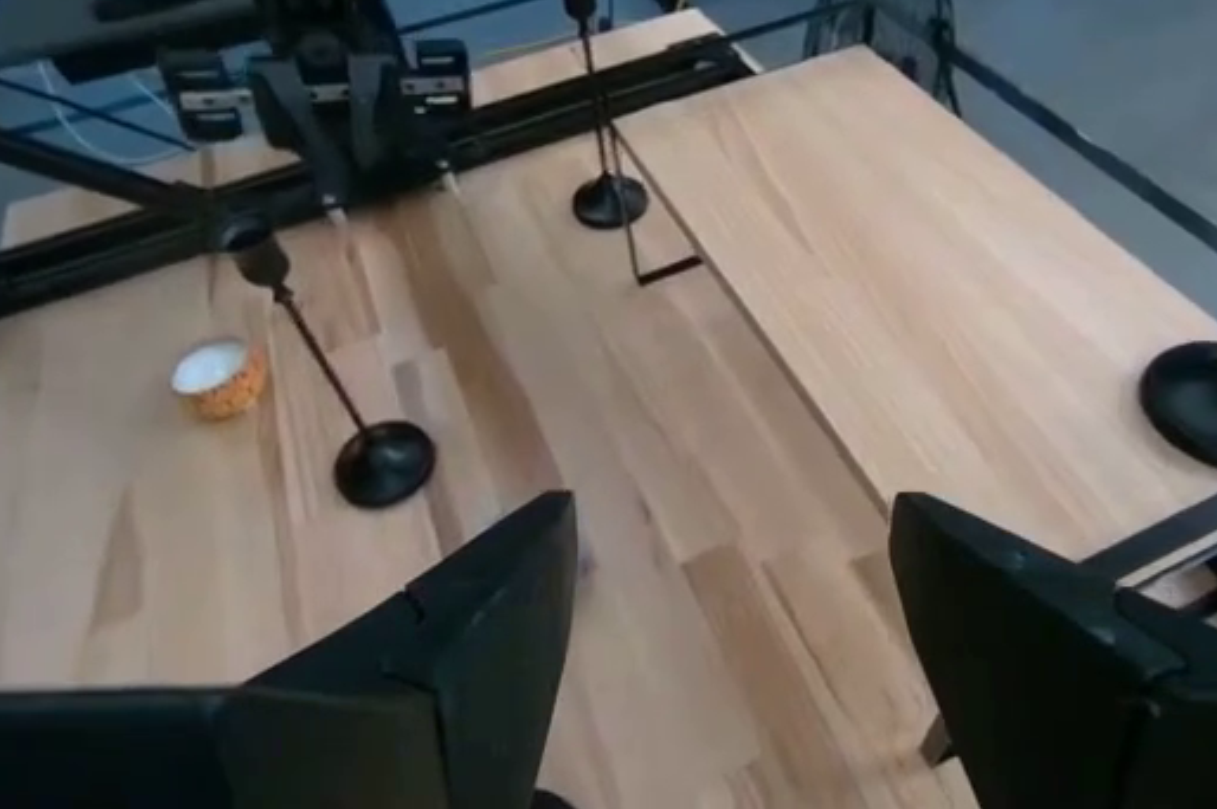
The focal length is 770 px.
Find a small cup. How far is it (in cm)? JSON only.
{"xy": [221, 367], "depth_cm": 56.3}
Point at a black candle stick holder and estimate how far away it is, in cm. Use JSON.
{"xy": [384, 462], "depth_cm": 52.0}
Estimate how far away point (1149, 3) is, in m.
2.56
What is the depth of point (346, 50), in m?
0.49
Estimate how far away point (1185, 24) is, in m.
2.46
